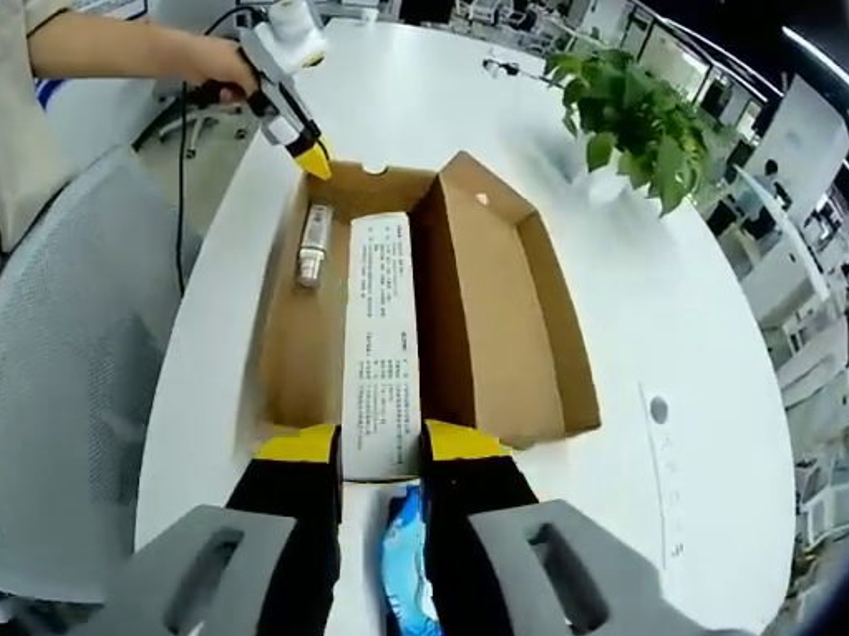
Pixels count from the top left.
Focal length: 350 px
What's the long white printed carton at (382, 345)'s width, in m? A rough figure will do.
0.03
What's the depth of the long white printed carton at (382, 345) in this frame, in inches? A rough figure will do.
5
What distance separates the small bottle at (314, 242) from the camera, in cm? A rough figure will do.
38
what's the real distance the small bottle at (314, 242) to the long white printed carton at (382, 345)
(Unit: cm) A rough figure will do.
26
